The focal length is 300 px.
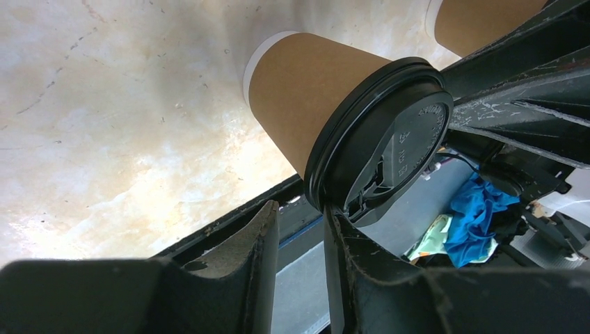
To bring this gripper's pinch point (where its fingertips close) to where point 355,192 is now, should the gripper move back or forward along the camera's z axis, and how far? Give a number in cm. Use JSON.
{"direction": "back", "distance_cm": 1.8}

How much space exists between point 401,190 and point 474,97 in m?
0.06

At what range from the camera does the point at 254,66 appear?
6.99 inches

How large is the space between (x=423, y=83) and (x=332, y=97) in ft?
0.13

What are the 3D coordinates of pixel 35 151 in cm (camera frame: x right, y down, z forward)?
(-12.3, -0.7, 13.8)

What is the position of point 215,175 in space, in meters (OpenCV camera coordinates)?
(-0.062, 0.006, 0.219)

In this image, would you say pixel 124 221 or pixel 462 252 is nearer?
pixel 124 221

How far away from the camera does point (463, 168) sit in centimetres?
64.8

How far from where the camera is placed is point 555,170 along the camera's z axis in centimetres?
33.8

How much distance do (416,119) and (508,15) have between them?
145 millimetres

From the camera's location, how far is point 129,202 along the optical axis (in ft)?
0.61

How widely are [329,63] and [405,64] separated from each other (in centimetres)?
3.6

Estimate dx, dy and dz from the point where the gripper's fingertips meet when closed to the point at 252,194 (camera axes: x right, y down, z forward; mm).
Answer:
(-41, 4, 112)

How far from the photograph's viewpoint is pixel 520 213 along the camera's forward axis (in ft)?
2.46

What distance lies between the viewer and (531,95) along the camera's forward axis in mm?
136

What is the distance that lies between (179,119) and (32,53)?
0.227ft

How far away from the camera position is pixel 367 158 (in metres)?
0.12

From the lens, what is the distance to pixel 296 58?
6.16 inches

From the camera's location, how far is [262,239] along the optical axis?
3.67 inches

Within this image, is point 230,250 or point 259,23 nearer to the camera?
point 230,250

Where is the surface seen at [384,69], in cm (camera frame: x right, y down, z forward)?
(3.5, -4.1, 12.5)

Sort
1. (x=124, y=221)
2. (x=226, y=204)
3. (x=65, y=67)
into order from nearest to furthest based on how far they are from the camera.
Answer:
(x=65, y=67) → (x=124, y=221) → (x=226, y=204)

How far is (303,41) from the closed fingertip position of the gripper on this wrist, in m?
0.09

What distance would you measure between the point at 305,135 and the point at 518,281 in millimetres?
110

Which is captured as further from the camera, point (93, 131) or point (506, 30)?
point (506, 30)

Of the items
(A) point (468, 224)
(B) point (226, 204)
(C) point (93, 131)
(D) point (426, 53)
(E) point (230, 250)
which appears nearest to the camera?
(E) point (230, 250)

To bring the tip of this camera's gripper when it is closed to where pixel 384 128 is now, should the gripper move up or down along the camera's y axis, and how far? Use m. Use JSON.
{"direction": "up", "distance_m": 0.035}
